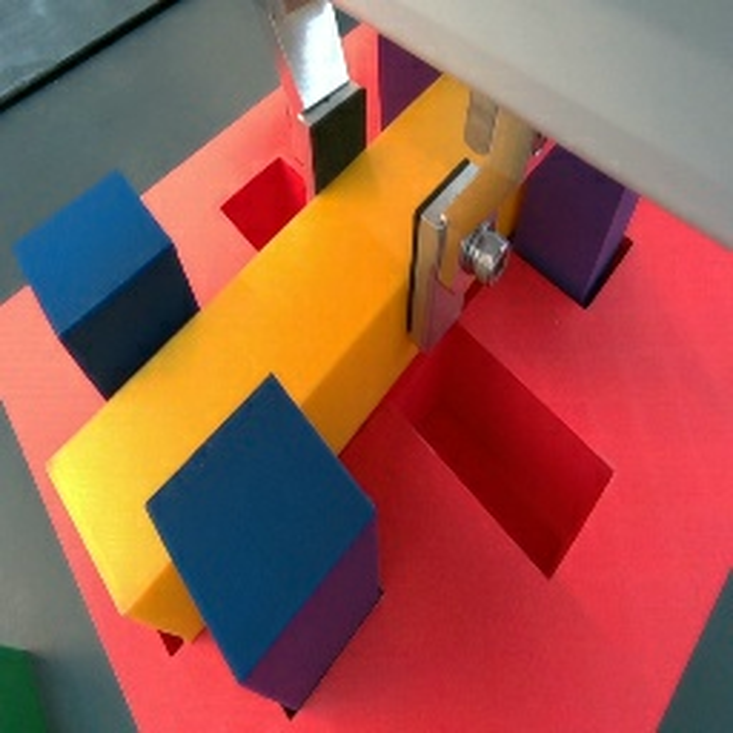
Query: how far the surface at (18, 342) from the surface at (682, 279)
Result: 24.9 cm.
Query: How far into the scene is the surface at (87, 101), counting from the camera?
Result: 33.0 cm.
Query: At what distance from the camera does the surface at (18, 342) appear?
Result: 16.9 cm.
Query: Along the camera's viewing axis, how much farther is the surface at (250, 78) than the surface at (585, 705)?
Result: 21.8 cm.
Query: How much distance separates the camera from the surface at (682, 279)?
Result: 16.1 cm.
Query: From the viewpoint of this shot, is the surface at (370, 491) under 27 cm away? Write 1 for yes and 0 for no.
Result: 1
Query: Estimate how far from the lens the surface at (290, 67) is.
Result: 13.1 cm.
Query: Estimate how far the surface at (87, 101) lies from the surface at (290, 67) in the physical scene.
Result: 28.2 cm.
